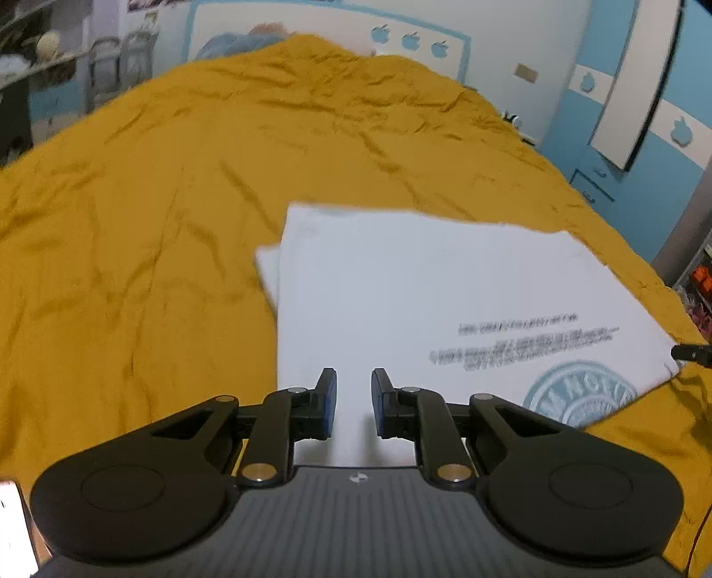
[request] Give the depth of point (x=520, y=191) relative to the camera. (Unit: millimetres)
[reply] 634 mm
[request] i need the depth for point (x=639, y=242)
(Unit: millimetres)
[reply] 1237 mm
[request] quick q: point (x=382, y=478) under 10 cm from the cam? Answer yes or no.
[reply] yes
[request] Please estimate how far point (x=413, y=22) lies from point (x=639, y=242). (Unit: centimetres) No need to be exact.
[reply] 170 cm
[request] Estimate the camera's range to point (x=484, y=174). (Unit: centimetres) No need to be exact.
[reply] 66 cm
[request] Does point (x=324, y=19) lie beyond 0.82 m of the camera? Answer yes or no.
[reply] yes
